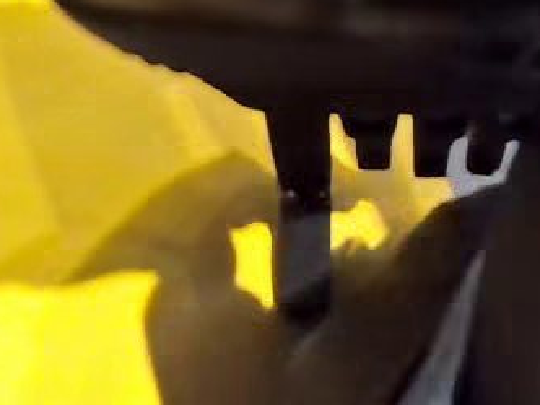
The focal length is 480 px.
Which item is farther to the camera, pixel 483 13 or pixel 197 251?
pixel 197 251

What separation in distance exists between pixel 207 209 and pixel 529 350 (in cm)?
9.1

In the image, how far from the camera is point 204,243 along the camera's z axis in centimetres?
12.2

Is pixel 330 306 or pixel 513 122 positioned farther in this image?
pixel 330 306

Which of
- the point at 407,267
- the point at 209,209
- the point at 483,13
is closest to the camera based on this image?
the point at 483,13

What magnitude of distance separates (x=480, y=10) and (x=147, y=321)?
8.8cm

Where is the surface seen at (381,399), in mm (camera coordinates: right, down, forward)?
(16, 29, 68)

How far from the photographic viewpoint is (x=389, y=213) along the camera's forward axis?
0.151m

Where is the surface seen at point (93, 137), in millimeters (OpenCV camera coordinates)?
(-38, -14, 123)

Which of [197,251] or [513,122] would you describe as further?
[197,251]

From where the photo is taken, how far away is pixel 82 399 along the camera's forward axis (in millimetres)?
94

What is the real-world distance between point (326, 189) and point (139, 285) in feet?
0.146

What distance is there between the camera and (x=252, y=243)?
0.127m

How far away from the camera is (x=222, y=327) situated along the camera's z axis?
11.2cm

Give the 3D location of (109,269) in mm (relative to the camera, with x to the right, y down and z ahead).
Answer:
(-32, 14, 110)

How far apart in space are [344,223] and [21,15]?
88 millimetres

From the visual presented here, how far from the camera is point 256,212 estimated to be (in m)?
0.133

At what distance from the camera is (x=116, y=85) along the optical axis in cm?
13.3

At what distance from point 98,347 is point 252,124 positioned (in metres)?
0.076

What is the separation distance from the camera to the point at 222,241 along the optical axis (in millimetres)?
124

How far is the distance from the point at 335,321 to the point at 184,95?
7.9cm

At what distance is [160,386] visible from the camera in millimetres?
101

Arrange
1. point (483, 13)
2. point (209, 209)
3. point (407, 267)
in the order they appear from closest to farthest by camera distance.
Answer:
point (483, 13) → point (407, 267) → point (209, 209)
